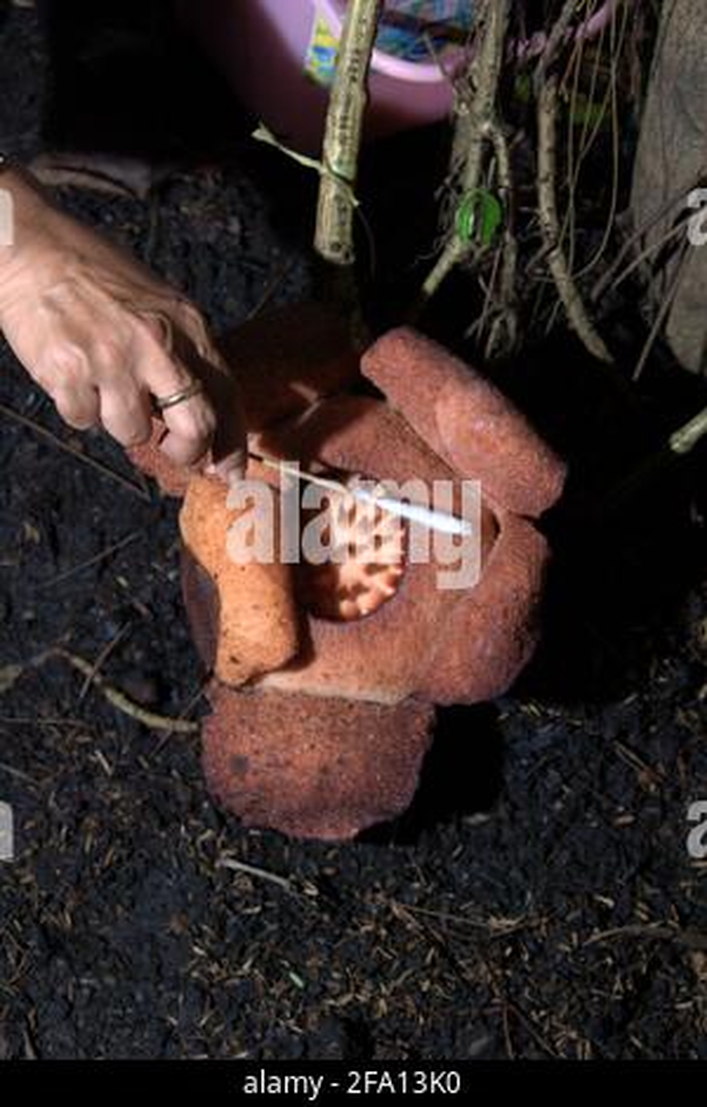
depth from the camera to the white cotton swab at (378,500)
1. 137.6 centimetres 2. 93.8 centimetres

1

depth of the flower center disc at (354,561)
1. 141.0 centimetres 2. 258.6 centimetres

1

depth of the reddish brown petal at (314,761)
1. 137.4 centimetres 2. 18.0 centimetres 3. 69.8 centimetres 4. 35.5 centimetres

1

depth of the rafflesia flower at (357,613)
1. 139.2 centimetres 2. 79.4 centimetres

1

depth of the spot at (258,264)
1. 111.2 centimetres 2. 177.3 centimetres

2

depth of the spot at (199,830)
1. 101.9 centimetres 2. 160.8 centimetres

2

